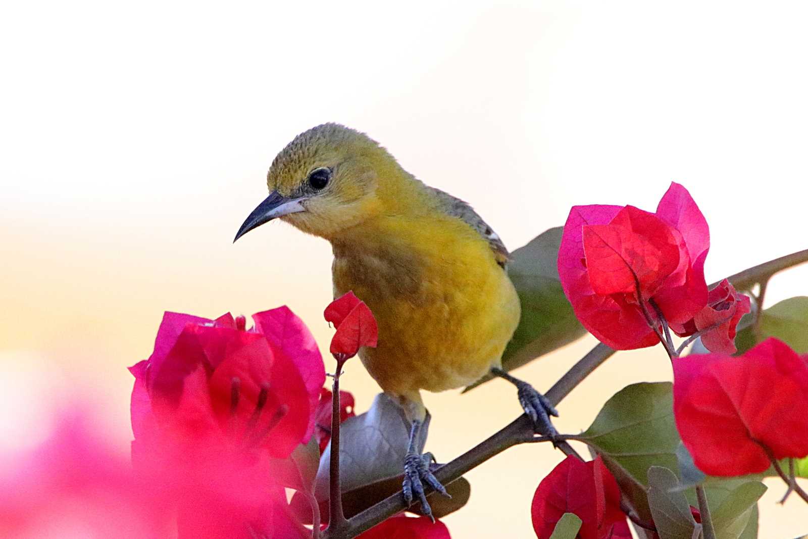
Prompt: Looking at this photo, what's the depth of the flower stem at (334, 464), in m? Round it.
Response: 0.31m

Prompt: how long is the flower stem at (334, 464)
Report lengths in m. Round it.
Response: 0.04m

Prompt: What's the distance from my viewpoint to the red flower at (634, 267), in m? Round it.
Response: 0.31m

Prompt: the red flower at (634, 267) broader than 0.02m
True or false?
Response: True

